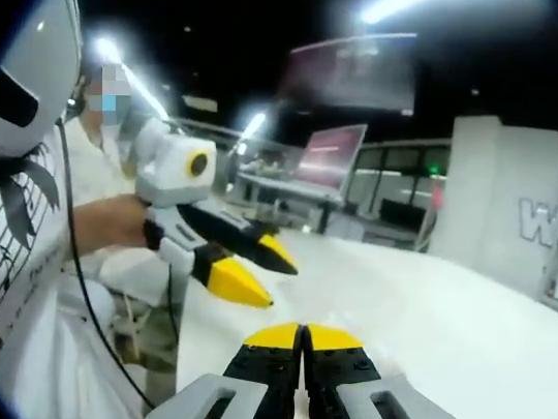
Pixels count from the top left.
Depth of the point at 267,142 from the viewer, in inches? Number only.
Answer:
189.2
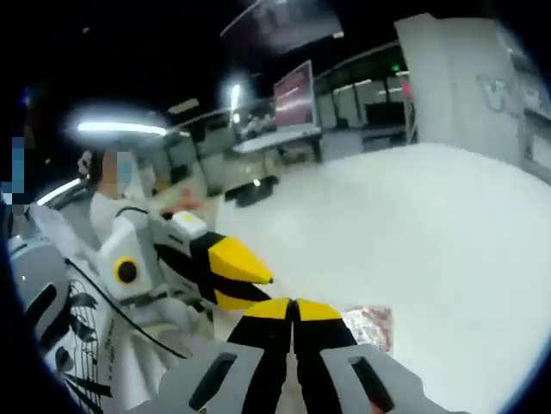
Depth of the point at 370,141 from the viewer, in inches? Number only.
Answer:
79.3
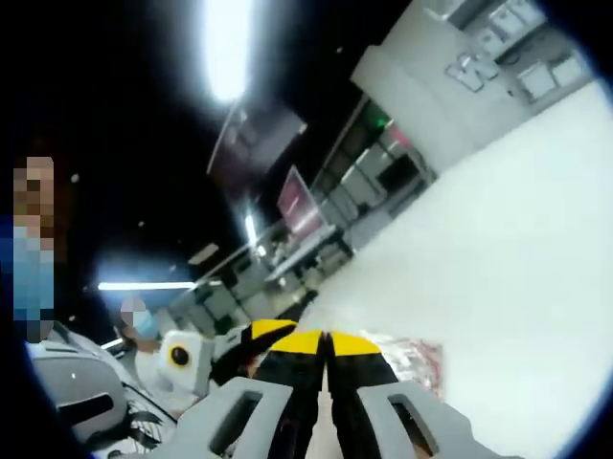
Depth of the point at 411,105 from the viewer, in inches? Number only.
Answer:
80.8
